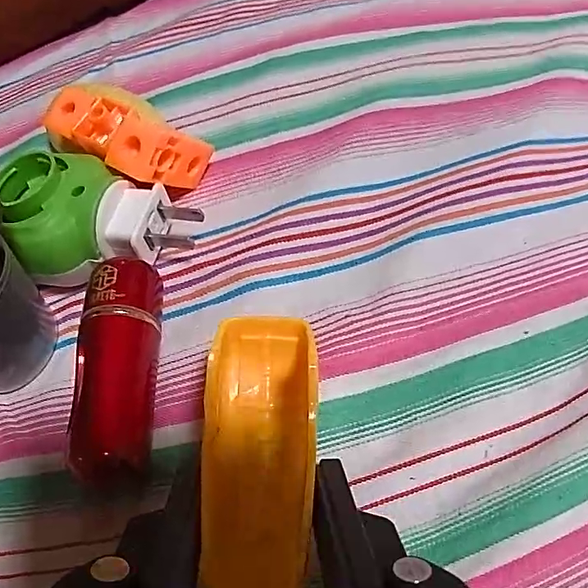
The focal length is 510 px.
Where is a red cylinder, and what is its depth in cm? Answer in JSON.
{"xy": [112, 412], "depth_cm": 13.6}
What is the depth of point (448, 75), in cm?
20.6
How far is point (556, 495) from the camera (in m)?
0.117
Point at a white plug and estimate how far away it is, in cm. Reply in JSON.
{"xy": [139, 223], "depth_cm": 16.4}
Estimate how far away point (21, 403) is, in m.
0.163
